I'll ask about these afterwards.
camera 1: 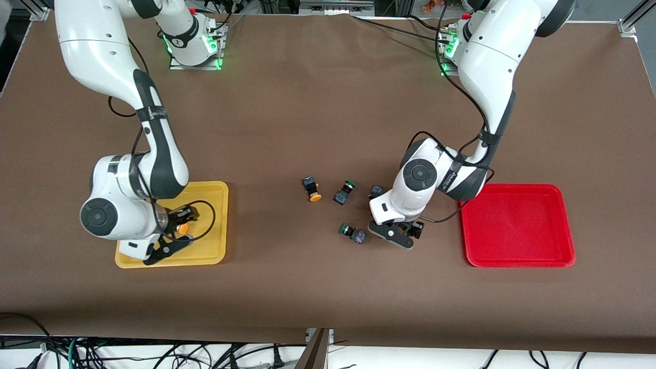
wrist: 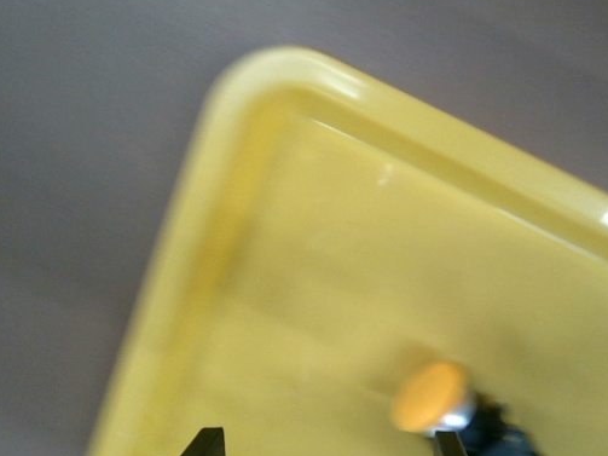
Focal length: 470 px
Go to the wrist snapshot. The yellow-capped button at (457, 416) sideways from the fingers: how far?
54 millimetres right, roughly.

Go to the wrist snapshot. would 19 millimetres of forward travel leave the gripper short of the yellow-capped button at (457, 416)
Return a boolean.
true

